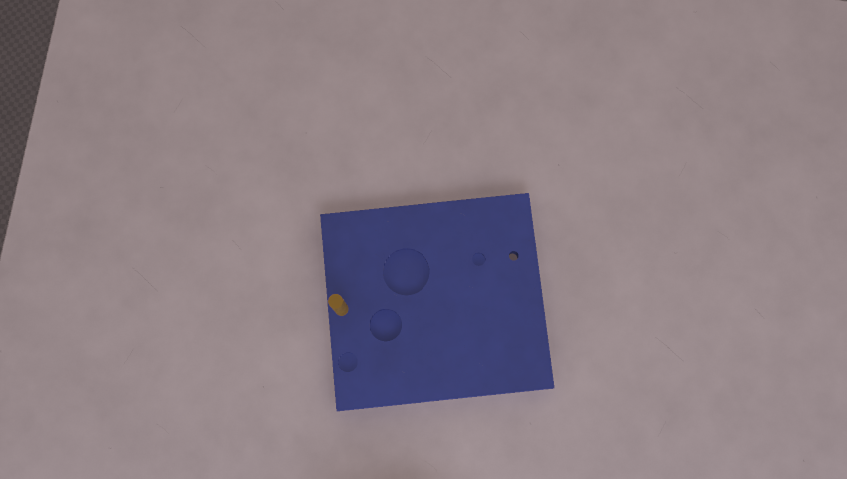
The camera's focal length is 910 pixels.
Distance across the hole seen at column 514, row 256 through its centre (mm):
10 mm
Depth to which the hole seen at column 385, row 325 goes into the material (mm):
7 mm
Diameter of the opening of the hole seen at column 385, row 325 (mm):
32 mm
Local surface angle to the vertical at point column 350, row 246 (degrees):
90°
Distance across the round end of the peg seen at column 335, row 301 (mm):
14 mm
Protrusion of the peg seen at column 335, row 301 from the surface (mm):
59 mm
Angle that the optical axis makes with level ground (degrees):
79°
